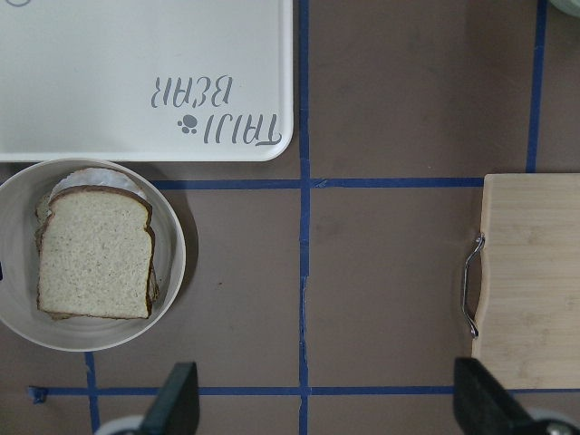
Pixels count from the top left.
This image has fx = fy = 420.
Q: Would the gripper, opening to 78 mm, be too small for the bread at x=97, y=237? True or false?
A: True.
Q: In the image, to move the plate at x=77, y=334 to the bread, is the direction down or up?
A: Up.
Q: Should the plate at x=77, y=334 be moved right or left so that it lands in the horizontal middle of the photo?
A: Right.
